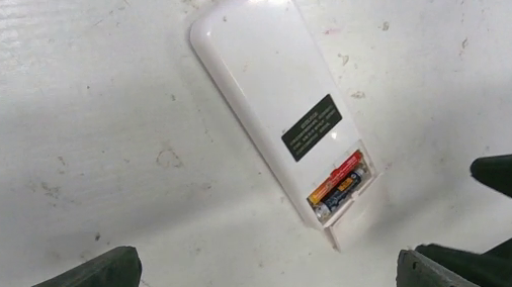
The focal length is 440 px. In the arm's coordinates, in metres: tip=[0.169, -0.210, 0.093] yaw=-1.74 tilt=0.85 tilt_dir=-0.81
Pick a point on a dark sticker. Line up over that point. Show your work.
Dark sticker: at (321, 119)
Going straight down, the gripper lands at: (176, 205)
Offset right in the picture ~ 0.074 m
Offset up in the picture ~ 0.041 m
Picture right, in the arm's axes = (cos(yaw), sin(yaw)) = (cos(-1.74), sin(-1.74)) = (-0.168, -0.986)
Picture up, in the arm's axes = (-sin(yaw), cos(yaw)) = (0.986, -0.168)
Move = offset right * picture right + offset up * picture up = 0.074 * (-0.168, -0.986) + 0.041 * (0.986, -0.168) = (0.028, -0.080) m
Target = tip + move = (0.169, -0.210) + (0.028, -0.080) = (0.197, -0.290) m
Distance to move = sqrt(0.028**2 + (-0.080)**2) = 0.085 m
Lined up before moving (within 0.02 m)? 0.085 >= 0.02, so no
